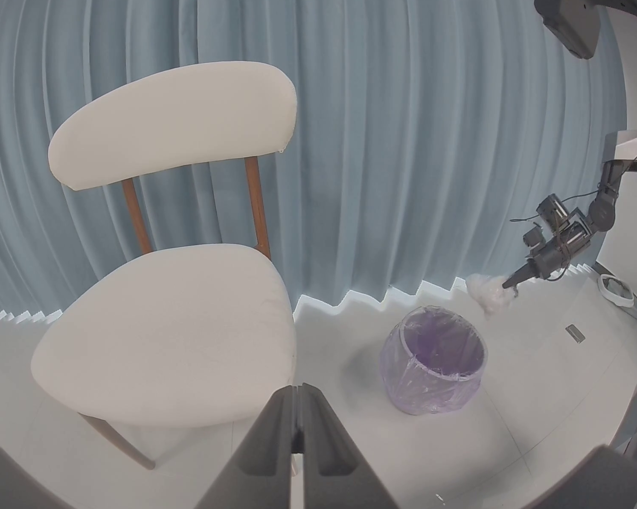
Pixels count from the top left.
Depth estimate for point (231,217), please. Approx. 63.3 centimeters
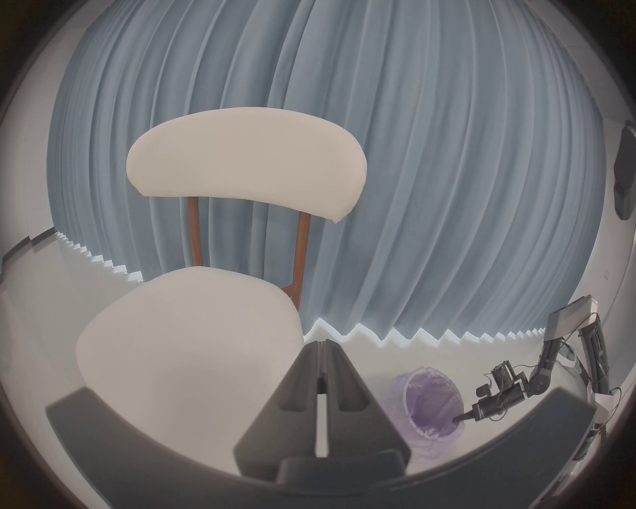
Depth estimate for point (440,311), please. Approx. 77.2 centimeters
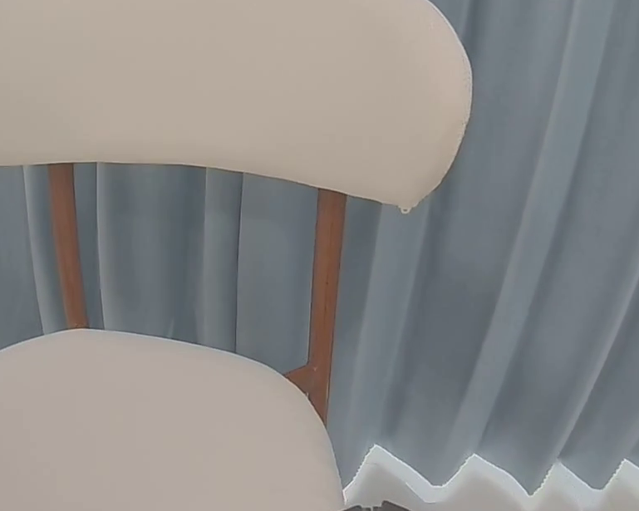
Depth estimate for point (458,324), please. Approx. 65.3 centimeters
